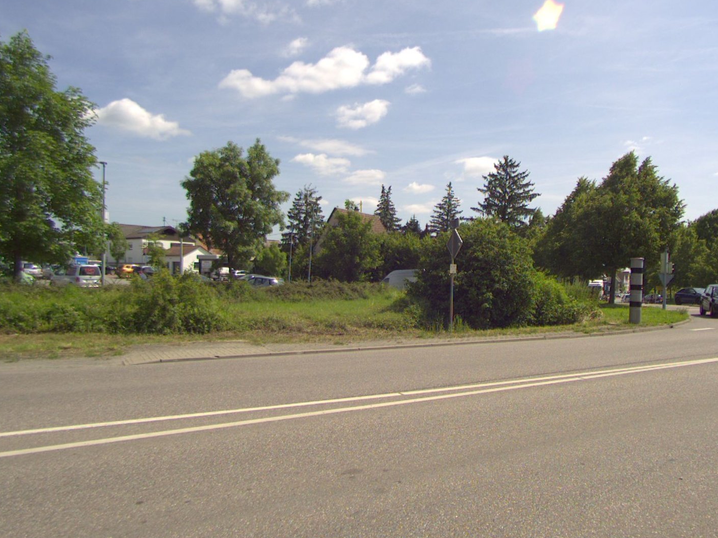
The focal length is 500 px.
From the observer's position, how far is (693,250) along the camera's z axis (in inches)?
2863

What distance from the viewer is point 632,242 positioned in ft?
102

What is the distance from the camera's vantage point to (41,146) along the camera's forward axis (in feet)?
63.2

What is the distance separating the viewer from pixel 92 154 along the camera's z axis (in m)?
20.7

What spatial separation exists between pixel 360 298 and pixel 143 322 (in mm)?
16562

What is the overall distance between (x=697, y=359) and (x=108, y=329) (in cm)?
1401

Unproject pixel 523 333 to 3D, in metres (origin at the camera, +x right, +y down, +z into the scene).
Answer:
(4.49, 1.69, 13.47)

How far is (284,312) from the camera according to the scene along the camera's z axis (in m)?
16.8

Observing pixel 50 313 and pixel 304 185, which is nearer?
pixel 50 313

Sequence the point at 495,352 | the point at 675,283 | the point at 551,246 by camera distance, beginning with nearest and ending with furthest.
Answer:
1. the point at 495,352
2. the point at 551,246
3. the point at 675,283

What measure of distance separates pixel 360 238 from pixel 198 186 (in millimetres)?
15446

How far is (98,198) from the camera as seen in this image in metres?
21.1

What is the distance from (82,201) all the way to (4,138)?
10.0 feet

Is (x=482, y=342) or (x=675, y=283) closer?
(x=482, y=342)

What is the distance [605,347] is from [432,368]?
5165 millimetres

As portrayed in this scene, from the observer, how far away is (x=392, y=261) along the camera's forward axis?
5053cm

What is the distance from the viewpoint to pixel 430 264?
23083mm

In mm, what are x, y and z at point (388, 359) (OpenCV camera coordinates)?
(536, 1594, 9069)

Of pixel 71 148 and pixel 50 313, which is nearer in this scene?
pixel 50 313

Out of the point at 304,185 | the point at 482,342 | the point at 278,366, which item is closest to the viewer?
the point at 278,366

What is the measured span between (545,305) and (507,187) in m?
47.6

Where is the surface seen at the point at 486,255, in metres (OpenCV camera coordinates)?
(5.05, -0.52, 19.66)

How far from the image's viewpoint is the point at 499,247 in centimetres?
2018
